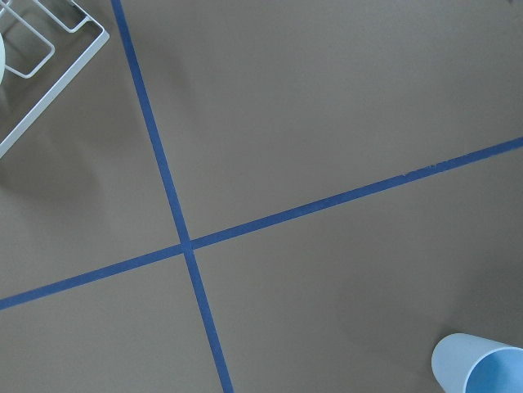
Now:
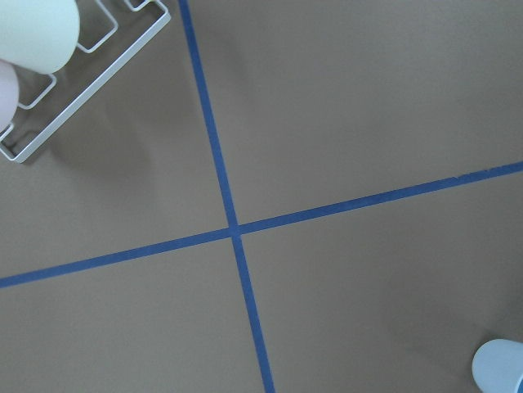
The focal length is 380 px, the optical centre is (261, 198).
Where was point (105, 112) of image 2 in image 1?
[48, 137]
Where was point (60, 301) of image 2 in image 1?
[16, 331]
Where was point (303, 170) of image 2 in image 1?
[251, 180]
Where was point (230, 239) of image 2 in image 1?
[182, 255]
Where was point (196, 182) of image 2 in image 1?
[145, 201]
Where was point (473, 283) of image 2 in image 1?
[427, 280]
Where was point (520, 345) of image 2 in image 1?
[474, 339]
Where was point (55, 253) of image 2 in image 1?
[7, 283]
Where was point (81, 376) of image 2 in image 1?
out of view
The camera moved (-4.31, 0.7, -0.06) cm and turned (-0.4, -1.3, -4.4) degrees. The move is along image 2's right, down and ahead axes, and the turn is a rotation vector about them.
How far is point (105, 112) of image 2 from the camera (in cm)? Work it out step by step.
In image 1: (48, 137)
Lens distortion: small
With the camera's turn undone = (48, 137) rotated by (0.4, 1.3, 4.4) degrees = (64, 119)
Parallax in x = 64 - 105 = -41 px
Pixels from centre = 64 - 261 = -197 px
Depth = (focal length * move right - pixels from centre * move ahead) / parallax = (380 * (-4.31) - (-197) * (-0.06)) / (-41) = (-1637.8 - 11.82) / (-41) = -1649.62 / (-41) = 40.2 cm
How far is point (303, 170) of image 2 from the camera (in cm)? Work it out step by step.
In image 1: (251, 180)
Lens distortion: small
With the camera's turn undone = (251, 180) rotated by (0.4, 1.3, 4.4) degrees = (261, 177)
Parallax in x = 261 - 303 = -42 px
Pixels from centre = 261 - 261 = 0 px
Depth = (focal length * move right - pixels from centre * move ahead) / parallax = (380 * (-4.31) - 0 * (-0.06)) / (-42) = (-1637.8 - 0) / (-42) = -1637.8 / (-42) = 39.0 cm
